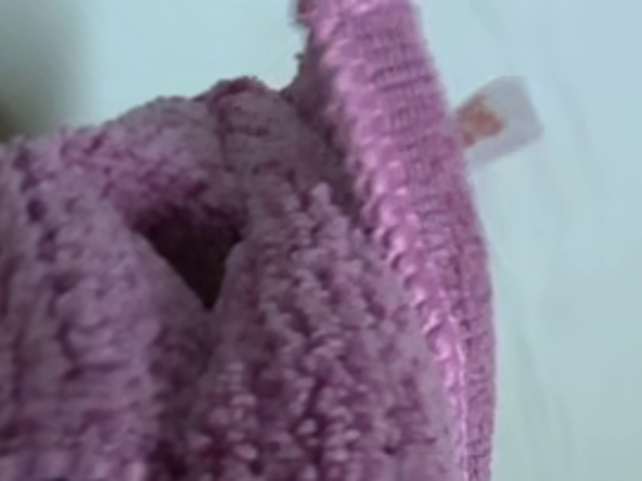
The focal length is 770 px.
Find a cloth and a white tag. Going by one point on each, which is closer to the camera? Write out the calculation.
Cloth: pixel (200, 437), depth ≈ 6.1 cm
White tag: pixel (493, 114), depth ≈ 27.6 cm
Compare the depths: 6.1 < 27.6
Closer: cloth
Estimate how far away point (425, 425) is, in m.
0.07
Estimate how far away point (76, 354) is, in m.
0.06
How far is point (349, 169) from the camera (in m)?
0.09
